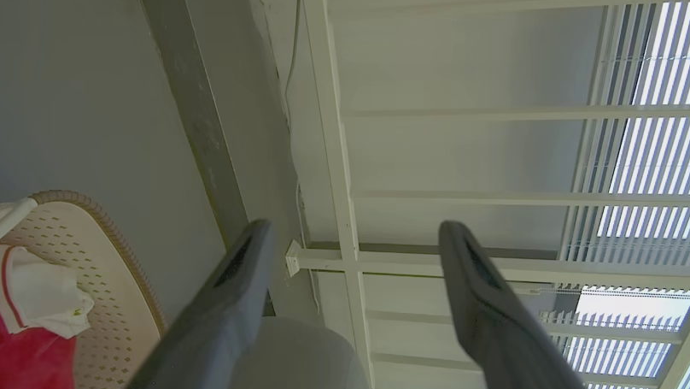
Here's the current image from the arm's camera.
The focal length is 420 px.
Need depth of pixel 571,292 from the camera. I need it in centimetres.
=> 103.5 cm
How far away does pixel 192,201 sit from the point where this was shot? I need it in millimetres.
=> 774 mm
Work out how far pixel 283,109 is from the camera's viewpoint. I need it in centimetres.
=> 103.2 cm
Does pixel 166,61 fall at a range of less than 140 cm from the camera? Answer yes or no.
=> yes
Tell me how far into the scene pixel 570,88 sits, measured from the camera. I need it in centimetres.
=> 93.1 cm
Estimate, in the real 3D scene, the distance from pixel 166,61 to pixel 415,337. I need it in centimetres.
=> 95.6 cm
